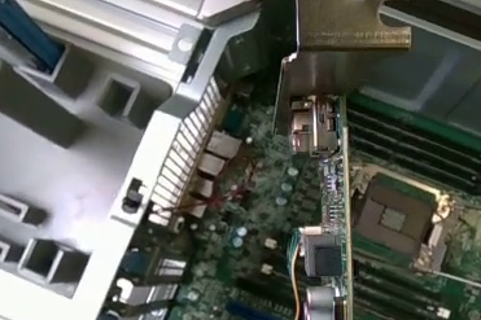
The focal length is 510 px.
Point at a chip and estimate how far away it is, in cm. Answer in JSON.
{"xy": [394, 218], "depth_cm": 42.3}
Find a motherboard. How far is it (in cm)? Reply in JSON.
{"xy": [455, 229], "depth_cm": 42.0}
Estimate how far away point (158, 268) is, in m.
0.338
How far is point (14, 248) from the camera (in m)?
0.434
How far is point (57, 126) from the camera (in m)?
0.425
